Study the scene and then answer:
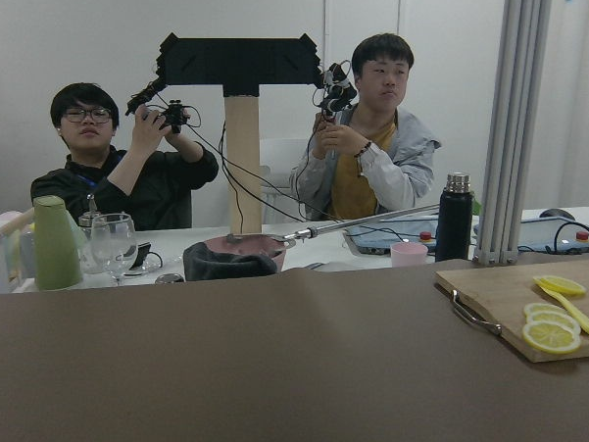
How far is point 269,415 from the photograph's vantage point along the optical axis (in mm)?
428

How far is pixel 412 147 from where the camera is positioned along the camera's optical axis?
150.6 centimetres

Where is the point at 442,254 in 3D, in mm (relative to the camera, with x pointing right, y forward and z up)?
(326, 1006, -73)

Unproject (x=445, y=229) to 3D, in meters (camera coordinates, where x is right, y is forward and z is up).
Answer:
(0.326, 0.987, -0.019)

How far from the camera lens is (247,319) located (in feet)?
2.014

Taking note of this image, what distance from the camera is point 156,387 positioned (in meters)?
0.471

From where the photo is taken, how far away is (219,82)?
123.5cm

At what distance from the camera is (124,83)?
2366mm

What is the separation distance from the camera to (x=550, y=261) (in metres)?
0.784

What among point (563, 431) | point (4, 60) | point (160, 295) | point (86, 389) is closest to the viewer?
point (563, 431)

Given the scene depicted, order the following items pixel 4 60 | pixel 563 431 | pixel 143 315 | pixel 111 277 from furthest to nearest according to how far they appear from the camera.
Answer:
pixel 4 60, pixel 111 277, pixel 143 315, pixel 563 431

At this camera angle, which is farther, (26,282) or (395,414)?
(26,282)

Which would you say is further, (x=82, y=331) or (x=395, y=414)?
(x=82, y=331)

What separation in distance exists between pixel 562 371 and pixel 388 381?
190 millimetres

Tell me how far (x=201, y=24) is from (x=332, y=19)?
0.705m

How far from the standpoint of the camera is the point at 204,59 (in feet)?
3.974

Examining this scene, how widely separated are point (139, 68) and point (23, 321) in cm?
202.8

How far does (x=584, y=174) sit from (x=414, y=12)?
128.1 cm

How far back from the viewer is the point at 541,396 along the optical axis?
0.450 m

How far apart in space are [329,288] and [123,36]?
6.958 feet

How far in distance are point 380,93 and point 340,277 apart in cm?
87.5

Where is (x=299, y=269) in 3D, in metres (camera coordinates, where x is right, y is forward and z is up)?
(0.008, 0.764, -0.081)

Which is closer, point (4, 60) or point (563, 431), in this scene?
point (563, 431)
